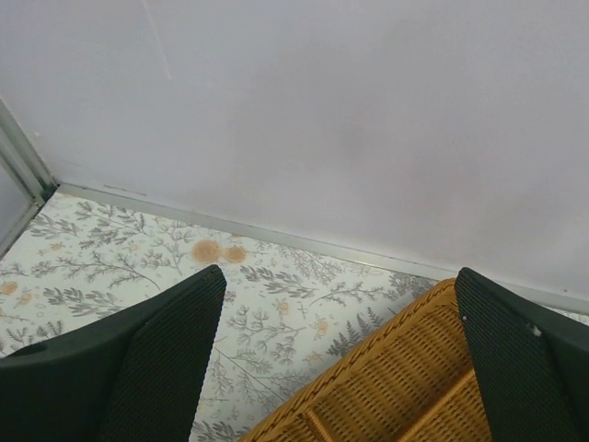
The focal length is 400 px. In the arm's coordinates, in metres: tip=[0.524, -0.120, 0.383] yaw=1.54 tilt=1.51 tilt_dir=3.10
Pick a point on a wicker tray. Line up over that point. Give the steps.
Wicker tray: at (398, 393)
Going straight down, the gripper lands at: (282, 424)
Error right in the picture ≈ 0.141 m
Error up in the picture ≈ 0.048 m
Picture right, in the arm's axes = (cos(yaw), sin(yaw)) = (cos(1.54), sin(1.54)) = (0.031, 1.000)
Picture up, in the arm's axes = (-sin(yaw), cos(yaw)) = (-1.000, 0.031)
Move = error right * picture right + error up * picture up = 0.141 * (0.031, 1.000) + 0.048 * (-1.000, 0.031) = (-0.044, 0.142) m
Goal = tip + move = (0.524, -0.120) + (-0.044, 0.142) = (0.480, 0.022) m
Length of the move = sqrt((-0.044)^2 + 0.142^2) = 0.149 m
Lined up before moving (within 0.02 m)? 0.149 >= 0.02, so no
